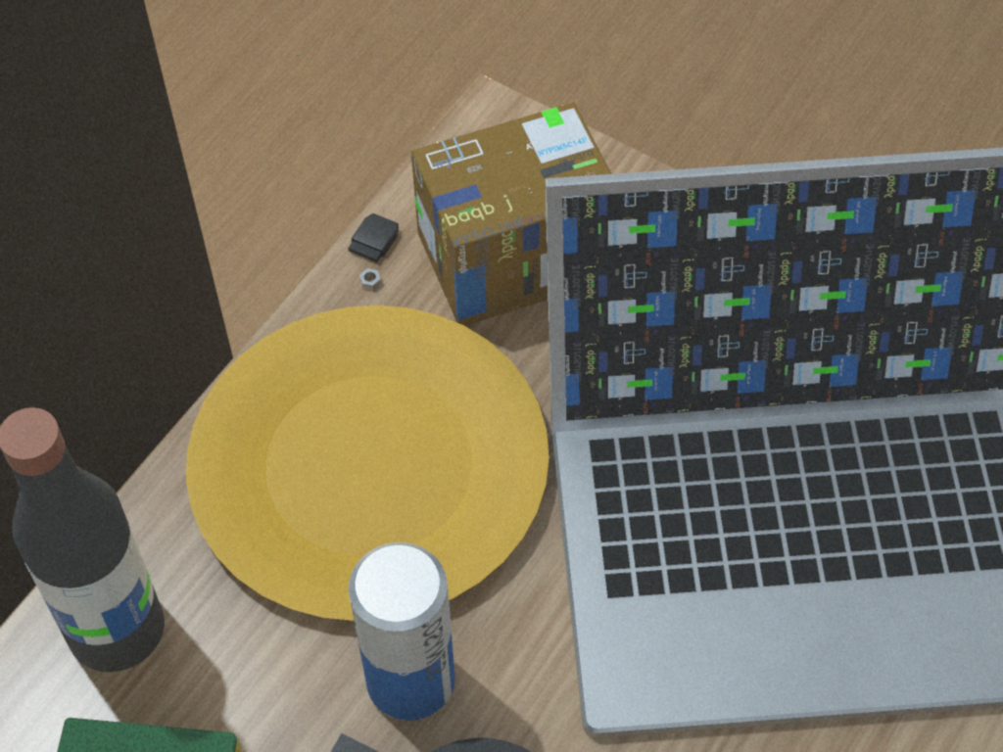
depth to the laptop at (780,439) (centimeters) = 117
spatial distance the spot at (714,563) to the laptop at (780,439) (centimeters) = 10
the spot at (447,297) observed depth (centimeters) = 124
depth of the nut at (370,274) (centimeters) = 125
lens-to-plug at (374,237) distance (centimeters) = 126
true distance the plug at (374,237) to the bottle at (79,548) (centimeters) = 37
